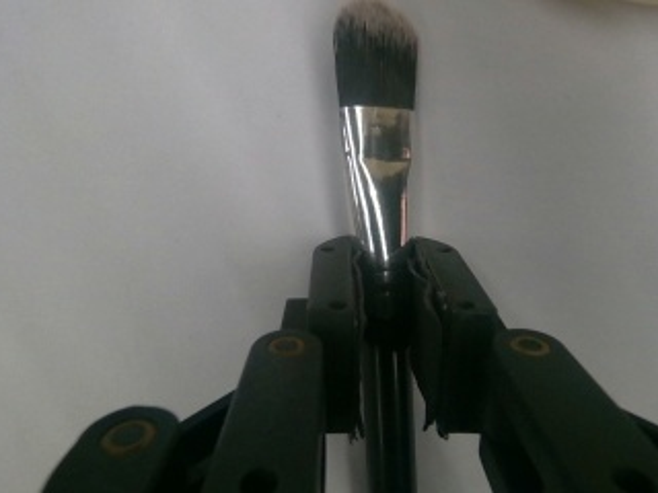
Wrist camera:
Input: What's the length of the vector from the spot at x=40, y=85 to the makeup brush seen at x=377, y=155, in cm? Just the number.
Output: 8.3
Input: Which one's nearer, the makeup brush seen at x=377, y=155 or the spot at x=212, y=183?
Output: makeup brush seen at x=377, y=155
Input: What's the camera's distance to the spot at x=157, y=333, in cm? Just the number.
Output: 11.3
